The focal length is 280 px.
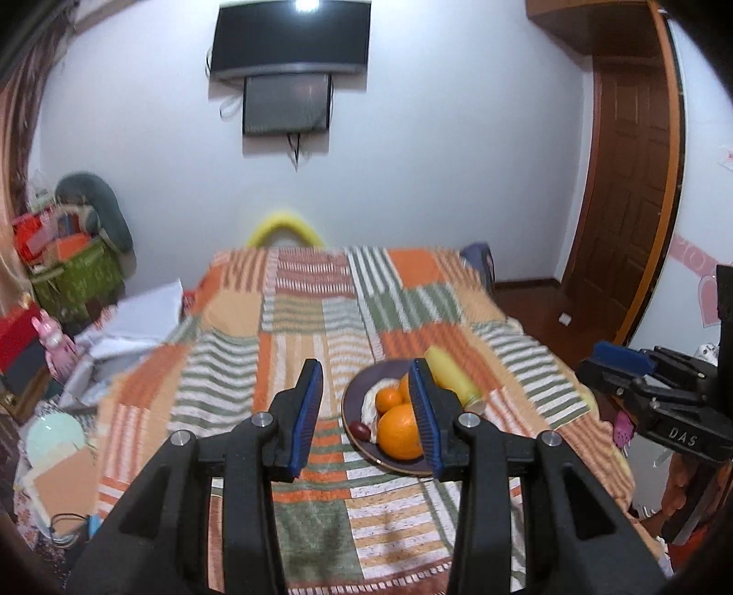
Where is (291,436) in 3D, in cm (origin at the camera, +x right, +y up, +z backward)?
(-2.2, -4.2, -7.3)

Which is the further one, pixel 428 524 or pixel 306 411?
pixel 428 524

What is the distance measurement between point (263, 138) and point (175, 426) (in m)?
1.255

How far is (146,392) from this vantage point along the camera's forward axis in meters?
0.288

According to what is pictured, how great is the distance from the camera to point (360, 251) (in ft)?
2.472

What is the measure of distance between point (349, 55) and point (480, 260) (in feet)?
4.152

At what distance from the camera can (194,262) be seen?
130.0 centimetres

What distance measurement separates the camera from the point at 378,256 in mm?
730

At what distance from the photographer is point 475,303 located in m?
0.623

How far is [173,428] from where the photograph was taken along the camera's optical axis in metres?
0.262

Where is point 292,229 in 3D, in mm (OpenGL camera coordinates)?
(-379, 331, -1347)

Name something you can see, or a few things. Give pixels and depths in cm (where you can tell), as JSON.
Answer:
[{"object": "brown door", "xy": [637, 182]}, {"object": "yellow-green corn cob", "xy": [451, 377], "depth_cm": 33.5}, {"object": "striped patchwork bedspread", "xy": [293, 330], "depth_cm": 49.8}, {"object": "pale peeled fruit", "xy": [370, 404], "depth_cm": 33.3}, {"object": "TV", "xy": [290, 39]}]

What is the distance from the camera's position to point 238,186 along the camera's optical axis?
118.7 centimetres

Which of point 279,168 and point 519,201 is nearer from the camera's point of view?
point 279,168

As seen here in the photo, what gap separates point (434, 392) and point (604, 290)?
7.283 ft

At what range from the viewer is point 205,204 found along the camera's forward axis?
1178 millimetres

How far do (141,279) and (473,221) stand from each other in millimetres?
2019

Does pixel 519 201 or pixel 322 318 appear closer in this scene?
pixel 322 318
